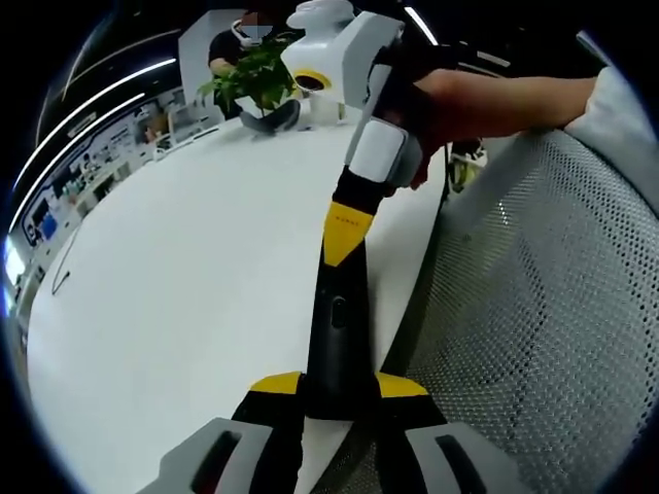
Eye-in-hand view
In terms of depth, which comes first from the camera: the spot at (254,366) or the spot at (456,145)?
(A) the spot at (456,145) (B) the spot at (254,366)
B
Which sits closer to the camera, the spot at (406,247) or the spot at (377,386), in this frame?
(A) the spot at (406,247) (B) the spot at (377,386)
B
which is deeper the spot at (261,308) or the spot at (193,128)
(A) the spot at (193,128) (B) the spot at (261,308)
A
Please report the distance between the lens and the spot at (296,104).
(A) 48.6 cm (B) 32.3 cm
A
Now find how far the spot at (296,104) is from the spot at (377,386).
(A) 116.4 cm (B) 66.2 cm
B
